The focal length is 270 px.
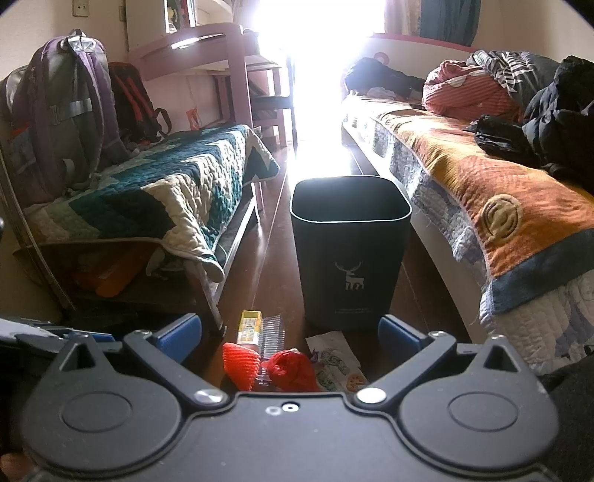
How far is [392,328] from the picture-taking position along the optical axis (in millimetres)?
113

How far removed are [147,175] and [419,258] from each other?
2.497 ft

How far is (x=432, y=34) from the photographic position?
1.43 m

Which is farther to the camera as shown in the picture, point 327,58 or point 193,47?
point 327,58

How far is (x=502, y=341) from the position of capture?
0.230ft

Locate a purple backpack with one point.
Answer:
(62, 111)

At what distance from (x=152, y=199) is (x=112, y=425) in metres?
0.43

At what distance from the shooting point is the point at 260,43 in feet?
2.60

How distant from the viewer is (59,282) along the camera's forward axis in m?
0.53

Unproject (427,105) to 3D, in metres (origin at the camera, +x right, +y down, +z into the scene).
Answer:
(0.513, -0.552, 0.839)

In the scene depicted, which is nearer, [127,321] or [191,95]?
[127,321]

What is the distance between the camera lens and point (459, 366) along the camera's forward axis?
7.2cm

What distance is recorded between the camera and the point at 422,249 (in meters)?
0.82

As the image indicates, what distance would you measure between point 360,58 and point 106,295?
2064mm

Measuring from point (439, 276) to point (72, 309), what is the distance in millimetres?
1008

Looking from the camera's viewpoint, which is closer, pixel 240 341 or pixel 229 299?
pixel 240 341

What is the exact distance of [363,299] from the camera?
53.3cm

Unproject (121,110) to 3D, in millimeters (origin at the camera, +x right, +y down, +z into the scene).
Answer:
(-581, -485, 723)
